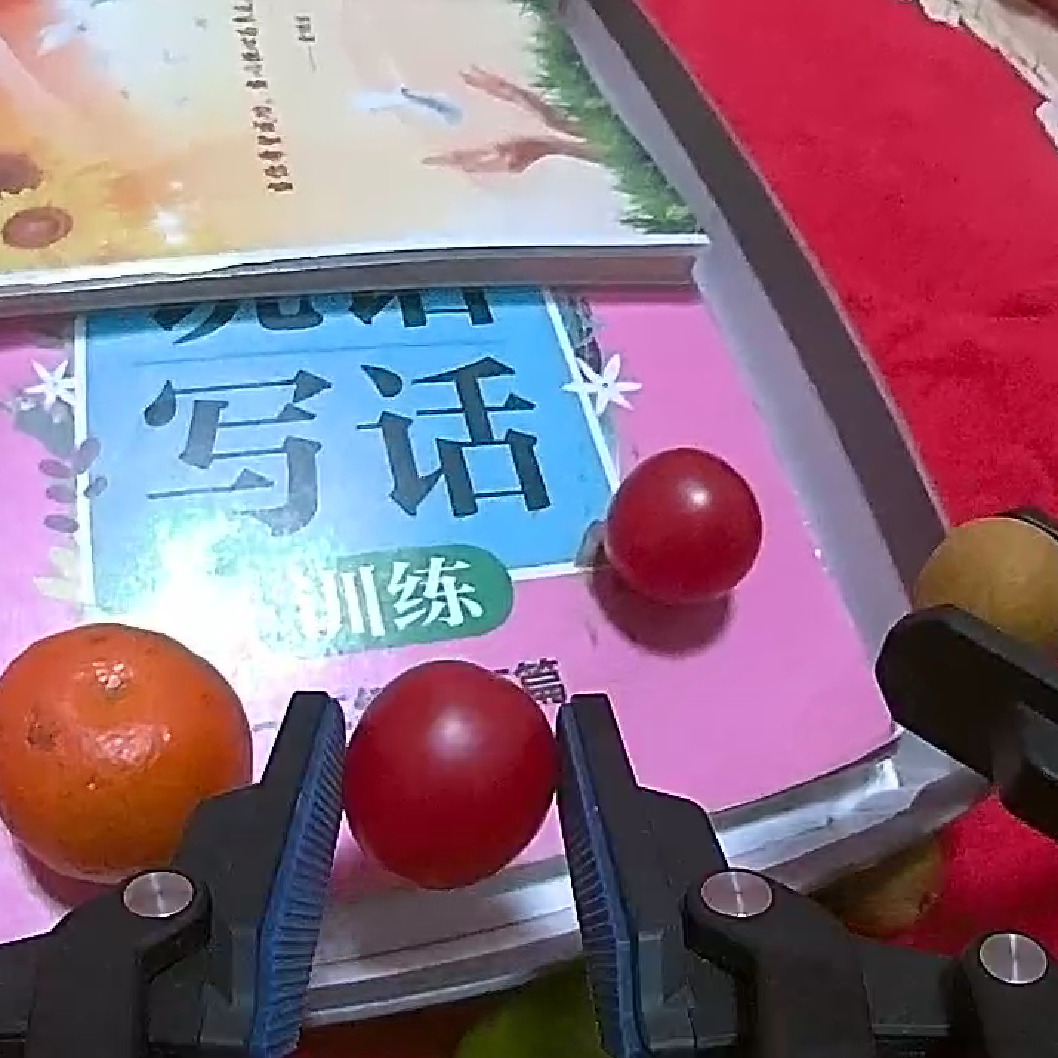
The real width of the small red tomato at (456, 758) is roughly three centimetres.
